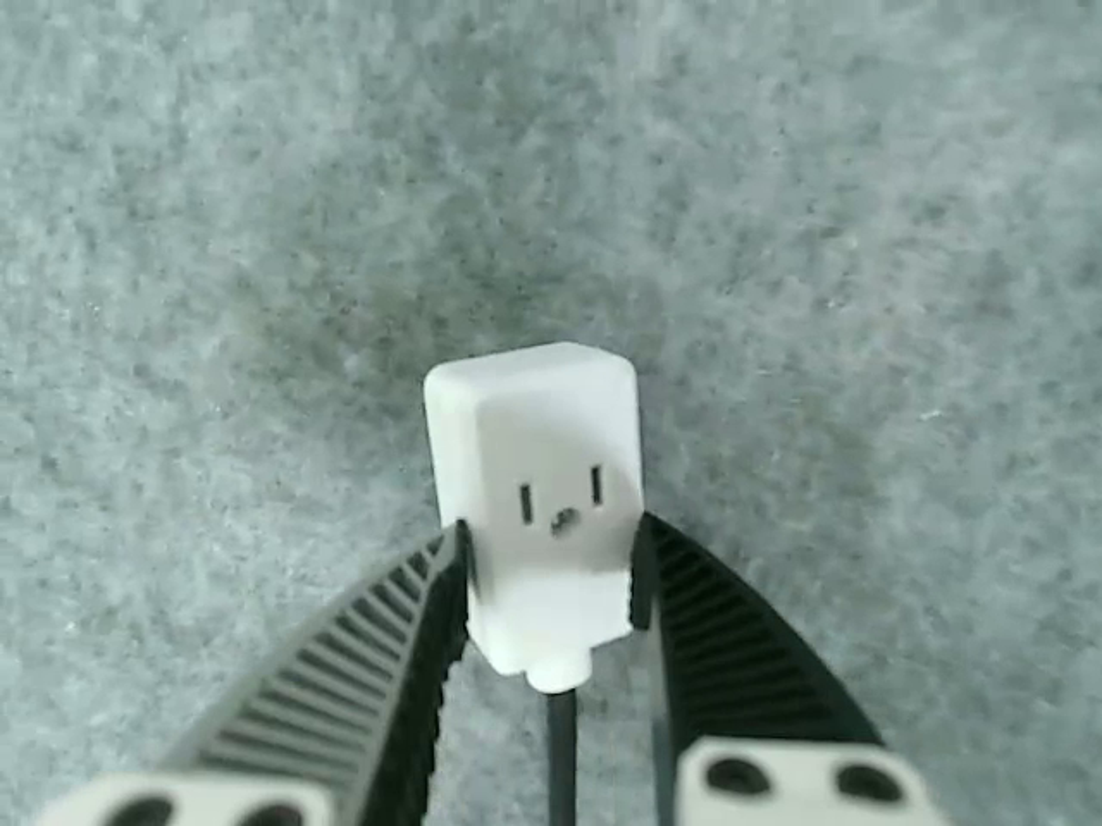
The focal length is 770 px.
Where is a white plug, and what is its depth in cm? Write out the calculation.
Position in the image: (534, 429)
Edges: (470, 529), (643, 507)
Span in pixels = √((643 - 470)² + (529 - 507)²) = 174 px
True span ≈ 2.8 cm
Depth = focal length × true span / span in pixels = 770 × 2.8 / 174 = 12.4 cm
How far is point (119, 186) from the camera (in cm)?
15.1
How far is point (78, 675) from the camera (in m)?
0.175
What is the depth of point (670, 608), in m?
0.103
